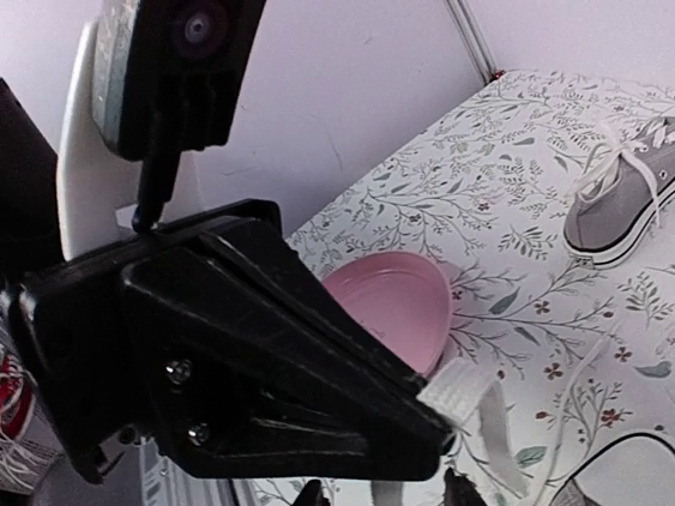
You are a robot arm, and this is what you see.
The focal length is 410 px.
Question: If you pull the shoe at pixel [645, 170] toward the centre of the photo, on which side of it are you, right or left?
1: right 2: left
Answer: 2: left

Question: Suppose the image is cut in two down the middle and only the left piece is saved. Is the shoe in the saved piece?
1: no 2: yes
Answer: 1: no

